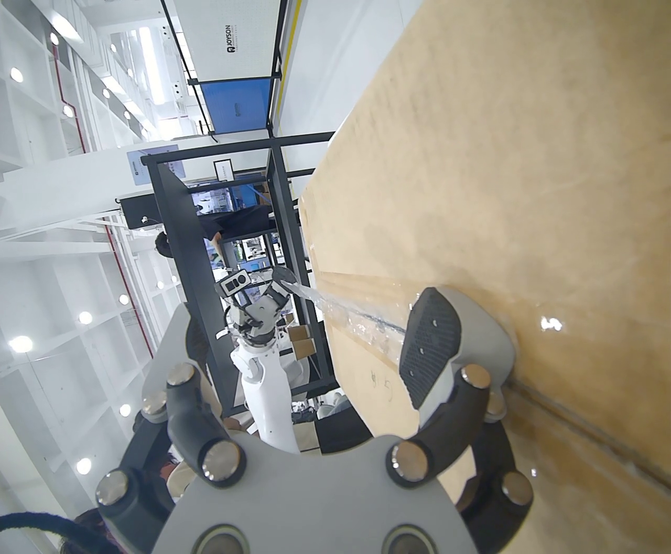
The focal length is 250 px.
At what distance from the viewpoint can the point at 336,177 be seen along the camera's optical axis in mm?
189

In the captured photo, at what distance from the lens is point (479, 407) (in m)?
0.068

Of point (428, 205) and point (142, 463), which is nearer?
point (142, 463)

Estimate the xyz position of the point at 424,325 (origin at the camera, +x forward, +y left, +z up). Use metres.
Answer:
(0.095, -0.037, -0.017)

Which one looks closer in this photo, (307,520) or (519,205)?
(307,520)

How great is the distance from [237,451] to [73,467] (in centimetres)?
476.7

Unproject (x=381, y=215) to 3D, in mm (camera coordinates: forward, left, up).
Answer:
(142, -31, 36)

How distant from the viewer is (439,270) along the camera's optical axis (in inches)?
4.35

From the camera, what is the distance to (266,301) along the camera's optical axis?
17.89 inches

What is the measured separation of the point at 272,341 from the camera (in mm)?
507

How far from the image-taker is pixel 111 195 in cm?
298.1

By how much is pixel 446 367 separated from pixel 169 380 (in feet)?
0.280

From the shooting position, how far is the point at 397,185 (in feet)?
0.405

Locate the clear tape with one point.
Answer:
[361,318]

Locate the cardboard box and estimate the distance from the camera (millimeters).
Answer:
(498, 183), 76 millimeters

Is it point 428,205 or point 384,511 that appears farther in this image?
point 428,205

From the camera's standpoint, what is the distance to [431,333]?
0.298 ft

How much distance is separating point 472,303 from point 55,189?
4375 millimetres

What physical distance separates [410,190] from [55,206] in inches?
170.33
